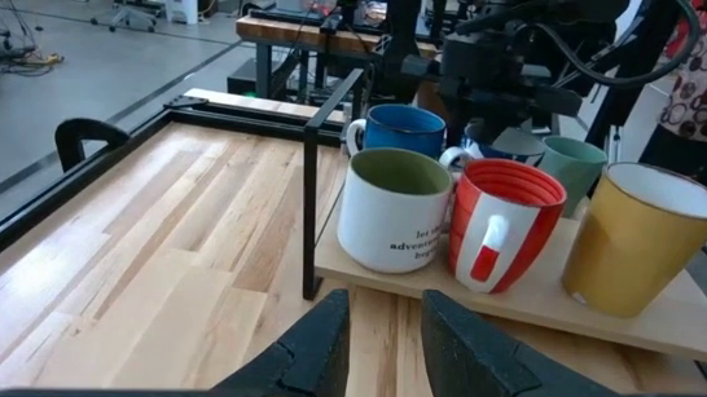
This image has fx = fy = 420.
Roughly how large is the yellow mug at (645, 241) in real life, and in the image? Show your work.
Physical span ≈ 13.5 cm
Opposite edges: (614, 315), (674, 173)
Span in the image = sqrt((674 - 614)^2 + (315 - 173)^2) = 154 px
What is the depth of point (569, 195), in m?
0.597
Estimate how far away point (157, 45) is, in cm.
421.8
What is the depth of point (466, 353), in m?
0.075
